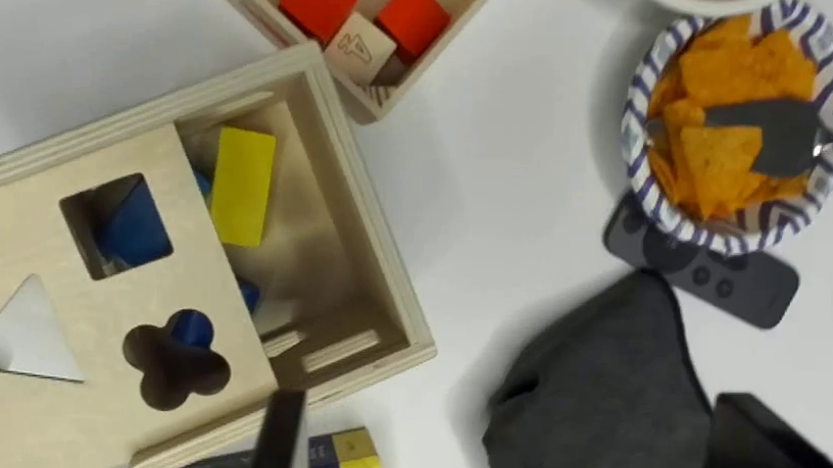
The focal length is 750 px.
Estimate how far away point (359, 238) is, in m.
0.341
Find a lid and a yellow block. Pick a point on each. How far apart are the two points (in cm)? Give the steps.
Lid: pixel (102, 304), depth ≈ 30.8 cm
Yellow block: pixel (241, 186), depth ≈ 39.2 cm
Gap across the image ≈ 7.8 cm
Depth gap = 39.2 - 30.8 = 8.4 cm
Total distance = sqrt(gap across the image^2 + depth gap^2) = sqrt(7.8^2 + 8.4^2) = 11.5 cm
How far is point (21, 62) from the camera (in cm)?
40.3
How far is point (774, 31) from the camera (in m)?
0.441
